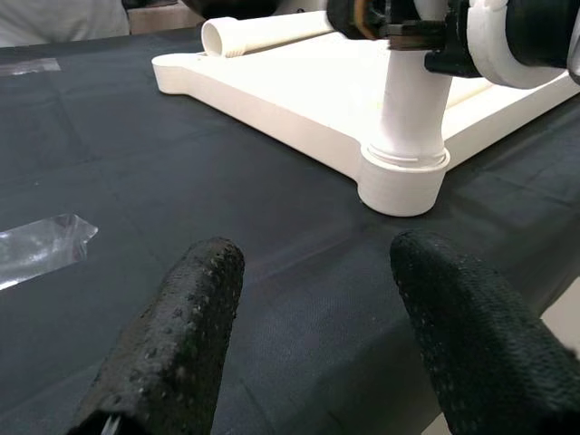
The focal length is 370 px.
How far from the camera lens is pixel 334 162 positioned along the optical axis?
28.5 centimetres

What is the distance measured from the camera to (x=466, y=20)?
0.516 feet

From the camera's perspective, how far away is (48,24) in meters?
0.81

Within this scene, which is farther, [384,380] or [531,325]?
[384,380]

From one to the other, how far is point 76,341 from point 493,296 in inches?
6.97

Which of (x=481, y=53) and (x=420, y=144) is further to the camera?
(x=420, y=144)

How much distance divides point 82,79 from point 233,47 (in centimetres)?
20.6

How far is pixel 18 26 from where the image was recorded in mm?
792

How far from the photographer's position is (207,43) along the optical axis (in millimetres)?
455

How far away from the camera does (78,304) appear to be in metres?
0.18

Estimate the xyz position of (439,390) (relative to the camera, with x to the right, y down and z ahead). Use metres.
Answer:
(0.031, 0.037, 0.078)

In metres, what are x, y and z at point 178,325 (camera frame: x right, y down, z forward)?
(-0.019, 0.018, 0.061)

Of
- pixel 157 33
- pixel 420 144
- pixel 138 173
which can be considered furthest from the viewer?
pixel 157 33

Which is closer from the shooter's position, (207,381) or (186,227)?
(207,381)

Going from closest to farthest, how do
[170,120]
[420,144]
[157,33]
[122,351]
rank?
[122,351]
[420,144]
[170,120]
[157,33]

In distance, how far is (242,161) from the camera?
0.30 m

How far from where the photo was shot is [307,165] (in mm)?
297

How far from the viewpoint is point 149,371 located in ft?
0.18

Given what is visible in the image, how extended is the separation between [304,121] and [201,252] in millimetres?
229

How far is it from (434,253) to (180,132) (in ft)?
1.00

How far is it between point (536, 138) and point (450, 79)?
0.20m

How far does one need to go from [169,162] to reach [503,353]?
0.28m

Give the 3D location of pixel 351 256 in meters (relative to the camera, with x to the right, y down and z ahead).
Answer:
(0.034, 0.022, 0.217)
